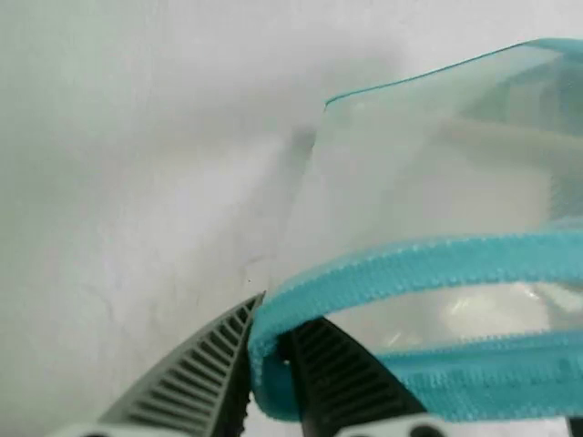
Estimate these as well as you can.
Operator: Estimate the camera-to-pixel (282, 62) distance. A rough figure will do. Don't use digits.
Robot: twenty-six centimetres
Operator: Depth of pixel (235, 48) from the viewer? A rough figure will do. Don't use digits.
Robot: twenty-six centimetres
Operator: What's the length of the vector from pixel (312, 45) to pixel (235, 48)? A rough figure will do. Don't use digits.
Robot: five centimetres
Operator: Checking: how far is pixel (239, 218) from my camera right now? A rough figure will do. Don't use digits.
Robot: twenty-seven centimetres
